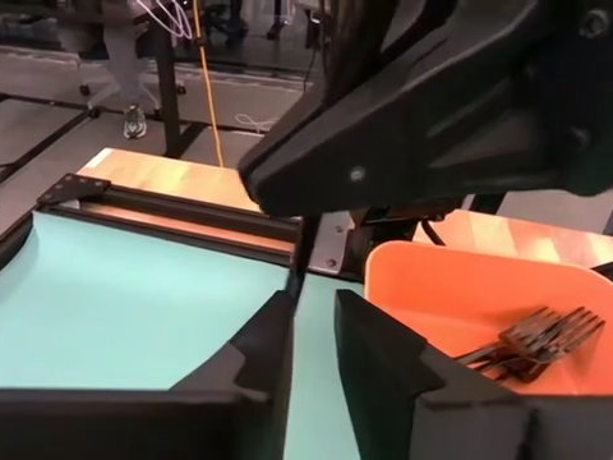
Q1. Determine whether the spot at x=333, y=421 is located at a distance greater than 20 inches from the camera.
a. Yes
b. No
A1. b

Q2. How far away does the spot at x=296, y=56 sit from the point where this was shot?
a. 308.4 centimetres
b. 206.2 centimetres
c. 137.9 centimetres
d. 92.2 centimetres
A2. a

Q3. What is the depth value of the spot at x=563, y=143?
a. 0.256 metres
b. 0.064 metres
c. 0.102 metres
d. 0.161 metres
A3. c

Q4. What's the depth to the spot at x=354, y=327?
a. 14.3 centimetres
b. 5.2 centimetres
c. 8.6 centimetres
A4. c

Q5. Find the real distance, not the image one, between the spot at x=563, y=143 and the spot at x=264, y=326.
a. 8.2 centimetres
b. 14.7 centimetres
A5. a

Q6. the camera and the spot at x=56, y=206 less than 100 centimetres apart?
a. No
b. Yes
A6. b

